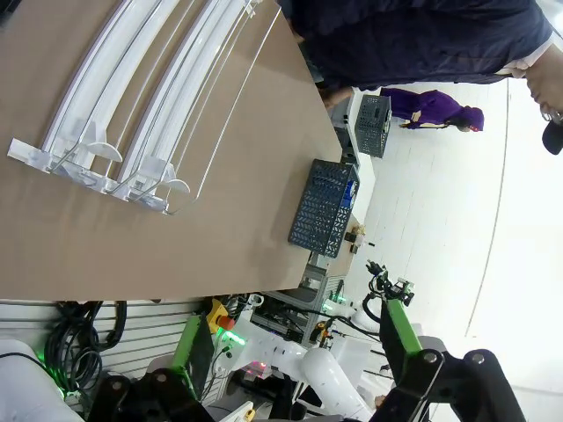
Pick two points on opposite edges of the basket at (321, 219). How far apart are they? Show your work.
Real size ~ 26.6 cm
Edge pixels: (311, 250), (340, 164)
Size in pixels = sqrt((340 - 311)**2 + (250 - 164)**2) = 91 px
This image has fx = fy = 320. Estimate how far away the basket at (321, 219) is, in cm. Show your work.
Distance from the camera = focal length * real size / size in pixels = 320 * 26.6 / 91 = 93.5 cm
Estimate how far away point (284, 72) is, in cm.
65.4
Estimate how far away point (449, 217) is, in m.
4.105
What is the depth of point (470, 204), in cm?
403.0
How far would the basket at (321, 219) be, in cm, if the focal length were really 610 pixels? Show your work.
Distance from the camera = focal length * real size / size in pixels = 610 * 26.6 / 91 = 178.3 cm
